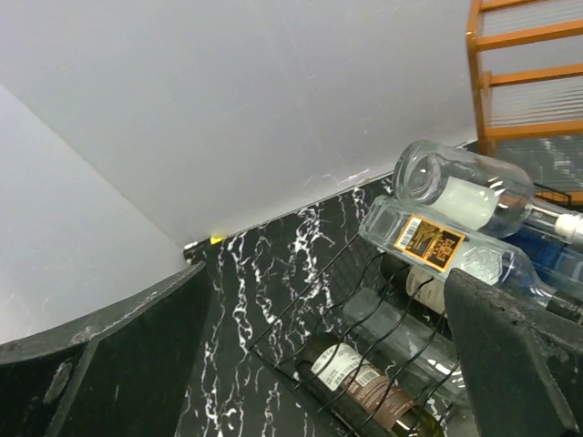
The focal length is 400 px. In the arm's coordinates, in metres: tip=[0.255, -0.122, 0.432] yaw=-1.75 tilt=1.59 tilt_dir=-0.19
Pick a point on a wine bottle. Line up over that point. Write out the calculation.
Wine bottle: pixel (460, 182)
Spot straight below the gripper: below the picture
Offset right in the picture ~ 0.087 m
Offset up in the picture ~ 0.291 m
Picture right, in the arm's axes = (cos(yaw), sin(yaw)) = (cos(-1.75), sin(-1.75)) = (-0.178, -0.984)
Picture up, in the arm's axes = (-sin(yaw), cos(yaw)) = (0.984, -0.178)
Move = offset right * picture right + offset up * picture up = 0.087 * (-0.178, -0.984) + 0.291 * (0.984, -0.178) = (0.271, -0.137) m
Goal = tip + move = (0.255, -0.122) + (0.271, -0.137) = (0.526, -0.259) m
Distance to move = sqrt(0.271**2 + (-0.137)**2) = 0.304 m
Lined up before the move (within 0.02 m)? 0.304 >= 0.02, so no
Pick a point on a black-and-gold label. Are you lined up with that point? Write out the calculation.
Black-and-gold label: pixel (428, 240)
Spot straight below the gripper: below the picture
Offset right in the picture ~ 0.033 m
Offset up in the picture ~ 0.190 m
Picture right, in the arm's axes = (cos(yaw), sin(yaw)) = (cos(-1.75), sin(-1.75)) = (-0.178, -0.984)
Picture up, in the arm's axes = (-sin(yaw), cos(yaw)) = (0.984, -0.178)
Move = offset right * picture right + offset up * picture up = 0.033 * (-0.178, -0.984) + 0.190 * (0.984, -0.178) = (0.181, -0.066) m
Goal = tip + move = (0.255, -0.122) + (0.181, -0.066) = (0.436, -0.188) m
Distance to move = sqrt(0.181**2 + (-0.066)**2) = 0.193 m
Lined up (within 0.02 m)? 0.193 >= 0.02, so no
